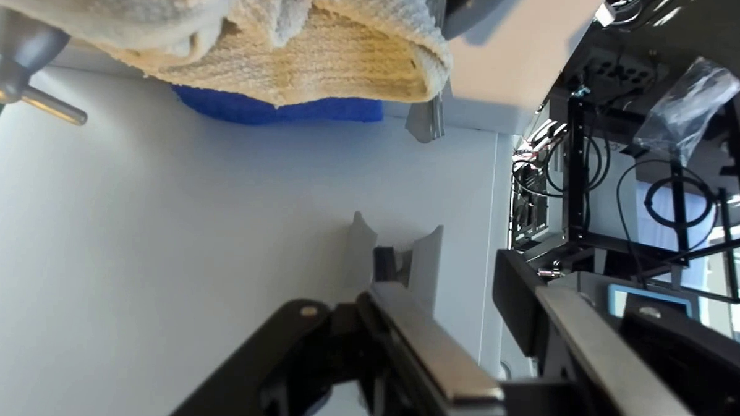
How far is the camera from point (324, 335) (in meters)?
0.106

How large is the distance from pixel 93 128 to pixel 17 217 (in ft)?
0.202

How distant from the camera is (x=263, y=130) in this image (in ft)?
0.854

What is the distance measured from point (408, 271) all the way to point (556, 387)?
0.431 feet

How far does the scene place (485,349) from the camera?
0.216 meters

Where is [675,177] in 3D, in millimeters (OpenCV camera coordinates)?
(1170, -118, 1759)

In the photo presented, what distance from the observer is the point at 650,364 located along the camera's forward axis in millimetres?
96

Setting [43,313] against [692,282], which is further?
[692,282]

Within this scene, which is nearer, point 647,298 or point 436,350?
point 436,350

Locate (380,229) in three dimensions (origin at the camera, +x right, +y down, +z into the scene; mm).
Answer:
(5, 11, 239)

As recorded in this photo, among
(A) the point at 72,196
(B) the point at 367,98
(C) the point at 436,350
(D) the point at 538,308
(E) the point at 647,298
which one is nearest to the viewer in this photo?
(C) the point at 436,350

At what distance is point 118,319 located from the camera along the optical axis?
21.9 cm

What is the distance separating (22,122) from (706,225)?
205.3 cm

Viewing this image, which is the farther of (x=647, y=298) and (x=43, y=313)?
(x=647, y=298)

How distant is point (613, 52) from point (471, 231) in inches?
67.65

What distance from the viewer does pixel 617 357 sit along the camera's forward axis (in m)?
0.094

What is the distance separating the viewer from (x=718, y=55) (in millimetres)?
1535

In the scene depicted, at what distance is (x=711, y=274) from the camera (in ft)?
5.619

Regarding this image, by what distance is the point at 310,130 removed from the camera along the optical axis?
0.854 feet

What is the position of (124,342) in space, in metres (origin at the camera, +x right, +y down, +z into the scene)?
(-0.118, 0.064, 0.215)

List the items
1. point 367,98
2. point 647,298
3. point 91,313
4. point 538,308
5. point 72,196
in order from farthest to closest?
point 647,298 → point 72,196 → point 91,313 → point 367,98 → point 538,308

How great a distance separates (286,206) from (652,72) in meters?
1.813

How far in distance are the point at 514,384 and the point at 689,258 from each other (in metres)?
1.908
